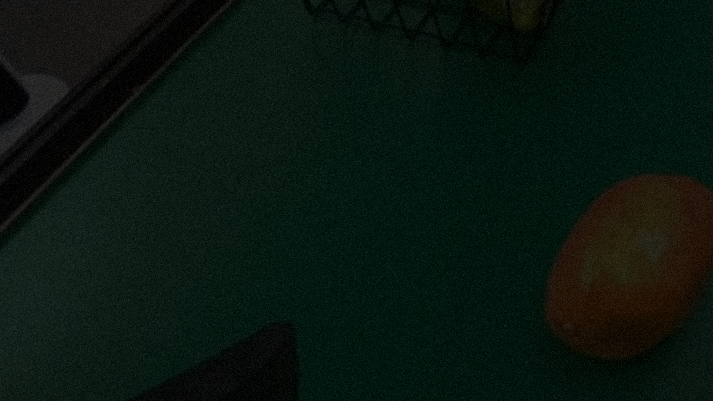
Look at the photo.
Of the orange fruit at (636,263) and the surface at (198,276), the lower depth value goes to the orange fruit at (636,263).
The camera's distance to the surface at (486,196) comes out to 14.5 inches.
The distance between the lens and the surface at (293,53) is 18.7 inches.
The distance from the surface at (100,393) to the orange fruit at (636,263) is 10.2 inches.
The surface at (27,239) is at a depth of 16.9 inches.
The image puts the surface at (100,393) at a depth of 13.9 inches.
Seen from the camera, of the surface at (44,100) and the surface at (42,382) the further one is the surface at (44,100).
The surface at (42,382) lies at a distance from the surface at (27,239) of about 3.8 inches.
